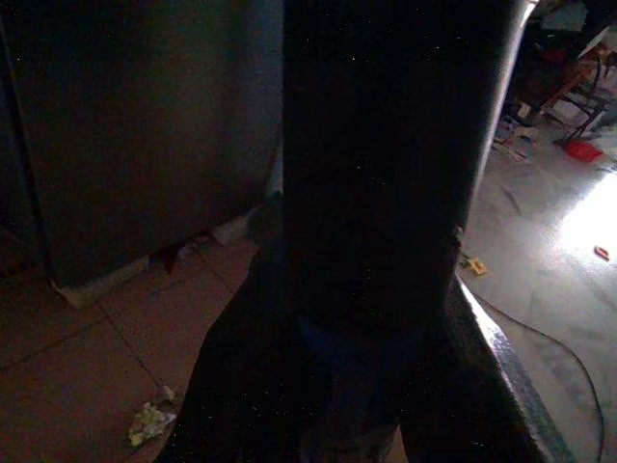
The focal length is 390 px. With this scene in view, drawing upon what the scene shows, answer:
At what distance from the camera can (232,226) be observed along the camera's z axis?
44.67 inches

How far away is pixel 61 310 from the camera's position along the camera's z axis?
870 mm

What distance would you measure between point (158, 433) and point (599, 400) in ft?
4.08

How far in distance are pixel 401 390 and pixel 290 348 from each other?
0.02 m

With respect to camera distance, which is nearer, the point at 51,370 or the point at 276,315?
the point at 276,315

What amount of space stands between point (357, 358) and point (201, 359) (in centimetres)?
2.5

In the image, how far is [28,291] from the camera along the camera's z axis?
877 mm

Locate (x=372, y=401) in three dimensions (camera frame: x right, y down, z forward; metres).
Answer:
(0.011, 0.030, 0.068)

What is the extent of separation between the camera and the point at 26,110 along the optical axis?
1.795 feet

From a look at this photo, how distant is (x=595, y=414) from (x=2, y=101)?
156.7 centimetres

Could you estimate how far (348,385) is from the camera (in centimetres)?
6.5

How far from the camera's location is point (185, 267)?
104.3cm

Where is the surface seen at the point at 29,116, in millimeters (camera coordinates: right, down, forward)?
(-400, -161, 554)

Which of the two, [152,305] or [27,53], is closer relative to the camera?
[27,53]

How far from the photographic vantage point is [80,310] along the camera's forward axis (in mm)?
882

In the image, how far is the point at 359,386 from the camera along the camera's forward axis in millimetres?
65

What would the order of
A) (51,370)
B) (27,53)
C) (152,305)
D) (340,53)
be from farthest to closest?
1. (152,305)
2. (51,370)
3. (27,53)
4. (340,53)

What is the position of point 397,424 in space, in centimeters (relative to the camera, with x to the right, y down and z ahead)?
(1.9, 4.1, 8.0)

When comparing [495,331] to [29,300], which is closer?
[495,331]

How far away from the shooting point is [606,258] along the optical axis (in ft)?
5.81

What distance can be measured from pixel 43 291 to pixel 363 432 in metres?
1.03

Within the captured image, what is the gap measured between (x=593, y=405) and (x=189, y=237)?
1279 millimetres

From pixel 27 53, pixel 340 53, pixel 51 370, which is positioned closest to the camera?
pixel 340 53
